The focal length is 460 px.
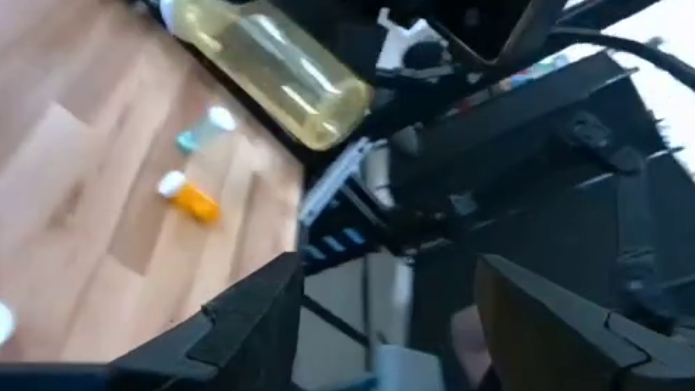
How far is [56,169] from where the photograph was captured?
0.360m

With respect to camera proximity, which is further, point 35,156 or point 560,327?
point 35,156

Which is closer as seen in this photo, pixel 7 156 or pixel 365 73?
pixel 365 73

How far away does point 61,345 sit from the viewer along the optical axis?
314 millimetres

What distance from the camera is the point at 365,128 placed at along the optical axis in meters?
0.647

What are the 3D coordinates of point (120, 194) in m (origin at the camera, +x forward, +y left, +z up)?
(0.402, 0.199, 0.001)

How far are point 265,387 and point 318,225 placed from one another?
27.73 inches

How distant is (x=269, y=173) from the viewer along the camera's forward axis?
61.5cm

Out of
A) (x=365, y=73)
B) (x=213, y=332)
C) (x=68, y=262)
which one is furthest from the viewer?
(x=68, y=262)

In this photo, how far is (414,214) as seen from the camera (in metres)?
0.825

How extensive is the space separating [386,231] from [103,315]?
1.744ft

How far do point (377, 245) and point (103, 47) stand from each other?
534 mm

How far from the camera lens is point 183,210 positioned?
1.501ft

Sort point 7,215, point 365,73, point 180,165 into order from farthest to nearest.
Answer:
point 180,165, point 7,215, point 365,73

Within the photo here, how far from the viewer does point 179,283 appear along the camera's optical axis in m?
0.418

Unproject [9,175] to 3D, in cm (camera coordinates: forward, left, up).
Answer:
(32.7, 24.2, 1.5)

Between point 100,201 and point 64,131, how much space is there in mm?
65

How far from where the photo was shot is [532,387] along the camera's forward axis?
0.080 metres

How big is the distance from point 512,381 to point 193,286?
39.1 cm

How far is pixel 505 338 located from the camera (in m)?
0.090

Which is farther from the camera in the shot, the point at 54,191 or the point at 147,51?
the point at 147,51

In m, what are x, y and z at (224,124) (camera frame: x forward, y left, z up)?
(0.470, 0.126, 0.073)

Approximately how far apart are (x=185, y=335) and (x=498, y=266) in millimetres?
64
